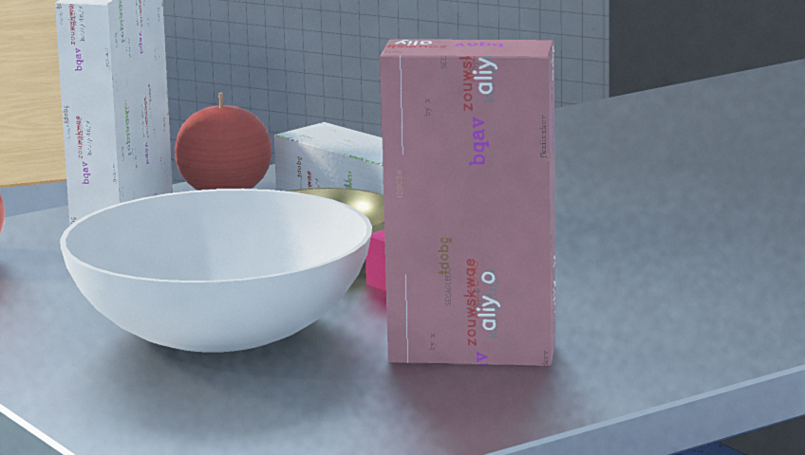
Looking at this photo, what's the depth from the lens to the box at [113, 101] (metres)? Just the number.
1.60

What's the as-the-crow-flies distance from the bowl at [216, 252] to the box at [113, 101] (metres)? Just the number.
0.14

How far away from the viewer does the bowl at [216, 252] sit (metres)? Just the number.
1.52

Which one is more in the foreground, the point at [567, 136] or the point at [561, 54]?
point at [567, 136]

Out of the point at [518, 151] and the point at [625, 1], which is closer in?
point at [518, 151]

